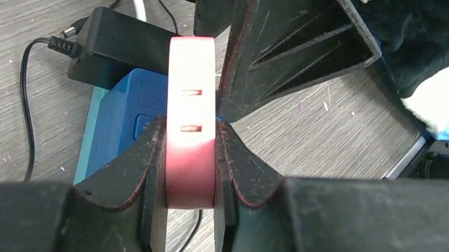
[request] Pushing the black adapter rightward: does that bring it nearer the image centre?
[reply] yes
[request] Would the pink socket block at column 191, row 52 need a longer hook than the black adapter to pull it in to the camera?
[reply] no
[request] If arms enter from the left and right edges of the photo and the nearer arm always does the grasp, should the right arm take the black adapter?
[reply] no
